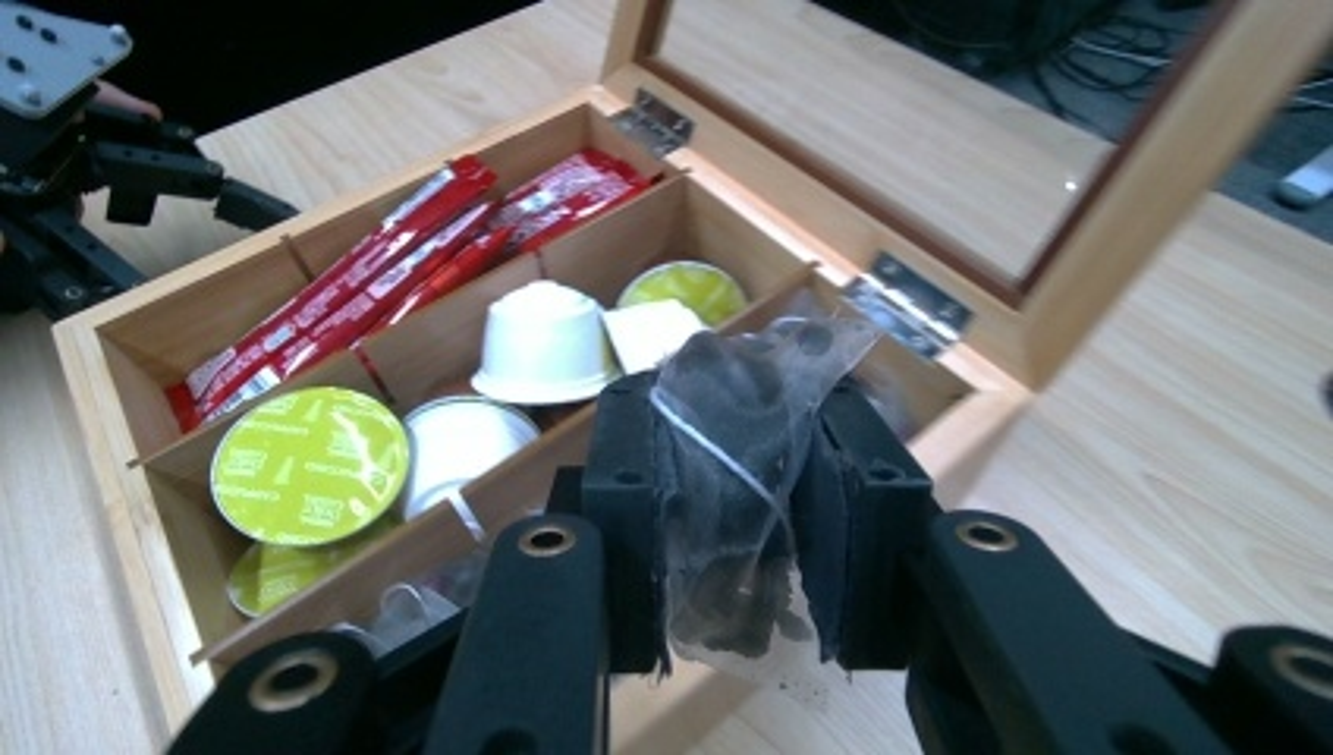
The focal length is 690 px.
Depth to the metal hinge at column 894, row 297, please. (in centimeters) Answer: Its depth is about 22.3 cm.
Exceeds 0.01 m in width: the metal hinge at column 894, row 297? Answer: yes
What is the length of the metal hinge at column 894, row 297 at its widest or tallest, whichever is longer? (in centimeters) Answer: It measures roughly 3.7 cm.
